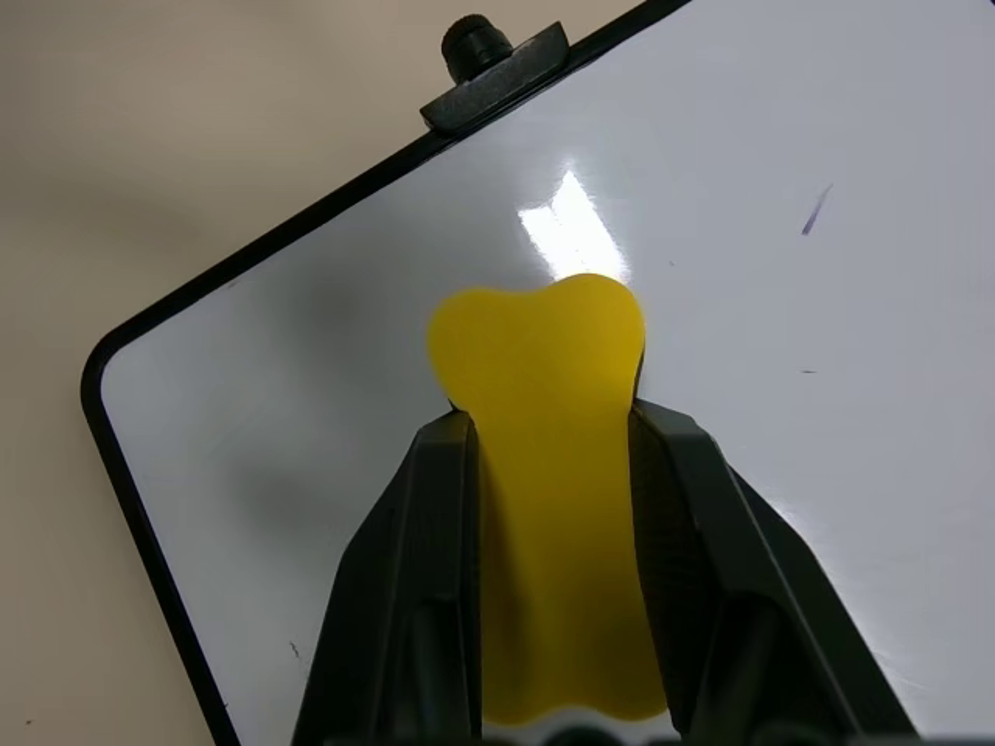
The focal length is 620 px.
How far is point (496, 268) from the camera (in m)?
0.118
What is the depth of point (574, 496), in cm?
9.4
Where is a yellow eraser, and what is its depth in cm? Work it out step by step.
Position in the image: (538, 358)
Opposite edges: (533, 290), (557, 711)
Span in pixels = √((557 - 533)² + (711 - 290)²) = 422 px
Physical span ≈ 6.4 cm
Distance = focal length × physical span / span in pixels = 620 × 6.4 / 422 = 9.4 cm
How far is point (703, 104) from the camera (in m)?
0.112
